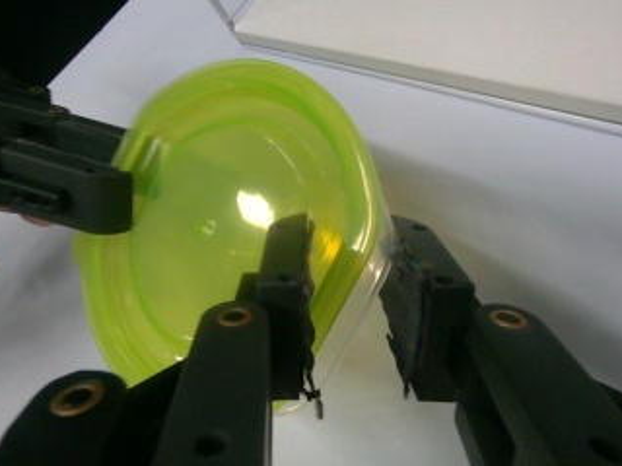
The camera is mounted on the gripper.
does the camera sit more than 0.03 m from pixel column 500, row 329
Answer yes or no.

Yes

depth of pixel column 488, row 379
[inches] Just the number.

2.5

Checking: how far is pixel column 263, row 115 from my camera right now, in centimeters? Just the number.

12.8

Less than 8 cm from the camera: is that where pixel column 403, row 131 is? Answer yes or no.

No

